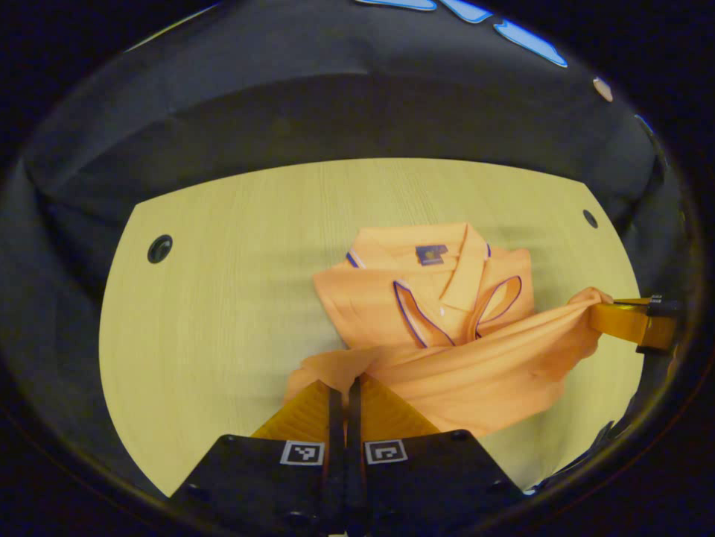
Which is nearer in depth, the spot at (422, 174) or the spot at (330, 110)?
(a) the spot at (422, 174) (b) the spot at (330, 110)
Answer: (b) the spot at (330, 110)
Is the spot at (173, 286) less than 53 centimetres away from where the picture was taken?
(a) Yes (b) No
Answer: (a) Yes
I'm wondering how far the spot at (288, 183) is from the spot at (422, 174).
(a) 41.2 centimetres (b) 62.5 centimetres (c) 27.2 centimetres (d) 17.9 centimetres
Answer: (c) 27.2 centimetres
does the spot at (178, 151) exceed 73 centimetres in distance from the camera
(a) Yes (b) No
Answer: (b) No
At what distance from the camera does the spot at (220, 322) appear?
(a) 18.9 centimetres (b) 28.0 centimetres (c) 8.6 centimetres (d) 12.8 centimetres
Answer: (b) 28.0 centimetres
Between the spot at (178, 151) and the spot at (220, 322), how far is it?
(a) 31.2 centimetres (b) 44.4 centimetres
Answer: (b) 44.4 centimetres
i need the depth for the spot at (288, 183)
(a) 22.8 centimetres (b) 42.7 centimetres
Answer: (b) 42.7 centimetres
